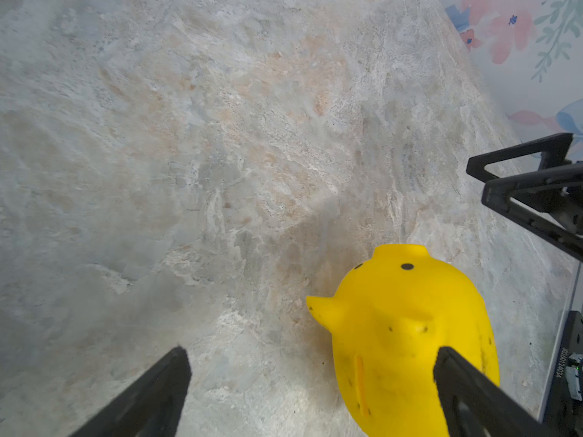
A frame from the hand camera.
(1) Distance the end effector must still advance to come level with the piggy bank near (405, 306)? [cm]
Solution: 3.6 cm.
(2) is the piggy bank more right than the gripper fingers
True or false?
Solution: True.
